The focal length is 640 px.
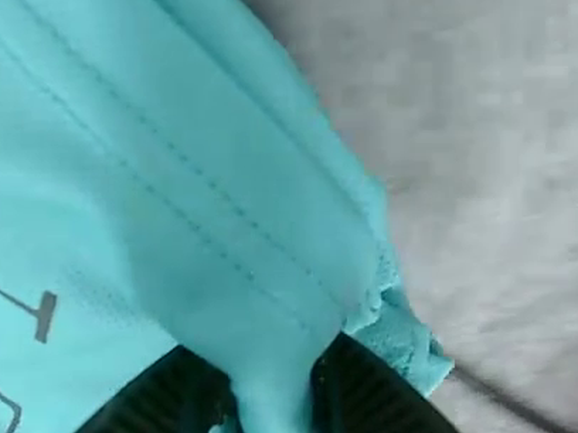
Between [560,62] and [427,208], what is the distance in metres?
0.04

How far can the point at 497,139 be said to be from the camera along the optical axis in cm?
14.0

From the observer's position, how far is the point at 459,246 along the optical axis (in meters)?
0.16

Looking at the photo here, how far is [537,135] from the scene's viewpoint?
139 mm

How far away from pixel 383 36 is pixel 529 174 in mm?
47

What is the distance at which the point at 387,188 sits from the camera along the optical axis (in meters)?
0.15

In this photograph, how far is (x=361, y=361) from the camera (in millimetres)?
116

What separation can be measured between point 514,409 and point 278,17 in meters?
0.13

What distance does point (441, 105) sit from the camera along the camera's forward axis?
0.14 m

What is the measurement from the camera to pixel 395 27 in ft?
0.42

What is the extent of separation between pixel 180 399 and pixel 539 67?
0.10 metres

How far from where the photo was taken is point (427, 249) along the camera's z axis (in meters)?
0.16

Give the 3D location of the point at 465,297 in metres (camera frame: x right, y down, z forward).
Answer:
(0.046, 0.021, 0.166)

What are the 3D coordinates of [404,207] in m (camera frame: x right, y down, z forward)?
(0.027, -0.002, 0.150)

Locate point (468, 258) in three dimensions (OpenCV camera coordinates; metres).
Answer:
(0.045, 0.010, 0.158)

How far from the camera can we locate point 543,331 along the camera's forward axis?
17.2cm
